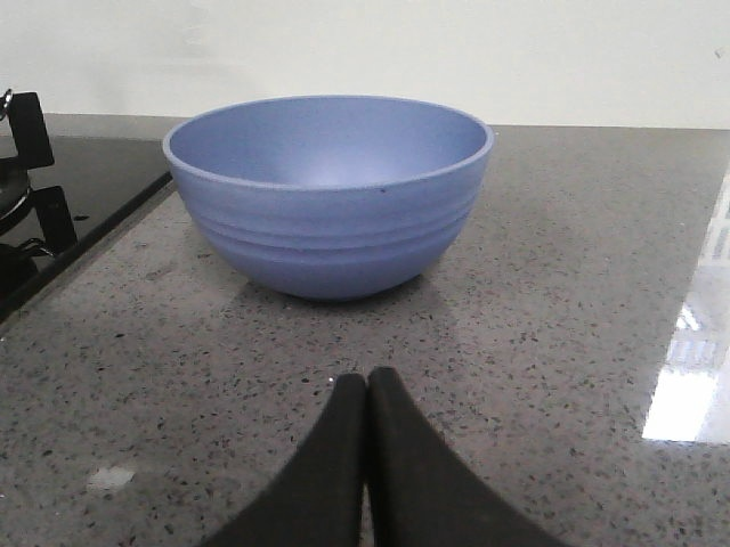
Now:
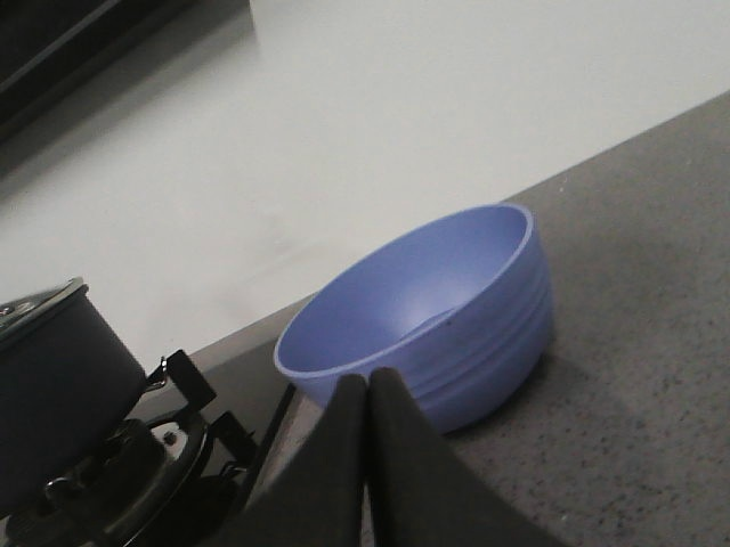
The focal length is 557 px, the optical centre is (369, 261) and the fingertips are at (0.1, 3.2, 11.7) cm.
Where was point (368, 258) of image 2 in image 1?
[296, 99]
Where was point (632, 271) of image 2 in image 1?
[528, 236]
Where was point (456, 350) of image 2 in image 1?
[374, 220]
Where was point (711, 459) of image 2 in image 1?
[540, 410]
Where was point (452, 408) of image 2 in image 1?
[333, 275]
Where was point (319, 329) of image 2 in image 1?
[216, 142]
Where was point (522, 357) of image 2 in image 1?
[416, 260]
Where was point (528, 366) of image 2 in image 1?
[412, 273]
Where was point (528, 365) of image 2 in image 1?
[413, 271]
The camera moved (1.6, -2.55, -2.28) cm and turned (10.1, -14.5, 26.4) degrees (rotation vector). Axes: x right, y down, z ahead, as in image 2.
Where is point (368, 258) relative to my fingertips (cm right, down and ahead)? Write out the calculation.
Same point in image 1: (296, 99)
Lens distortion: small
With the camera's turn undone = (296, 99) rotated by (-10.1, 14.5, -26.4) degrees = (393, 215)
Shift in y = 215 - 258 = -43 px
Pixels from centre = 215 - 261 = -46 px
Depth = (focal length · move down - pixels from centre · move ahead) / shift = (557 · (-2.55) - (-46) · (-2.28)) / (-43) = (-1420.35 - 104.88) / (-43) = -1525.23 / (-43) = 35.5 cm
Right of the camera = (x - centre x) · depth / focal length = (368 - 369) · 35.5 / 557 = -0.1 cm
Down from the camera = (y - centre y) · depth / focal length = (258 - 261) · 35.5 / 557 = -0.2 cm
From the fingertips = (right, down, depth) - fingertips = (-0.1, -0.2, 35.5) - (0.1, 3.2, 11.7) = (-0.2, -3.4, 23.8) cm
Is that point where the fingertips would close? no
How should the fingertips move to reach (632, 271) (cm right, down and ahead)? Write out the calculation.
Same point in image 1: (528, 236)
Lens distortion: small
With the camera's turn undone = (528, 236) rotated by (-10.1, 14.5, -26.4) degrees = (681, 224)
Shift in x = 681 - 632 = 49 px
Pixels from centre = 681 - 369 = 312 px
Depth = (focal length · move right - pixels from centre · move ahead) / shift = (557 · 1.6 - 312 · (-2.28)) / 49 = (891.2 - (-711.36)) / 49 = 1602.56 / 49 = 32.7 cm
Right of the camera = (x - centre x) · depth / focal length = (632 - 369) · 32.7 / 557 = 15.4 cm
Down from the camera = (y - centre y) · depth / focal length = (271 - 261) · 32.7 / 557 = 0.6 cm
From the fingertips = (right, down, depth) - fingertips = (15.4, 0.6, 32.7) - (0.1, 3.2, 11.7) = (15.3, -2.6, 21.0) cm
Is that point where the fingertips would close? no
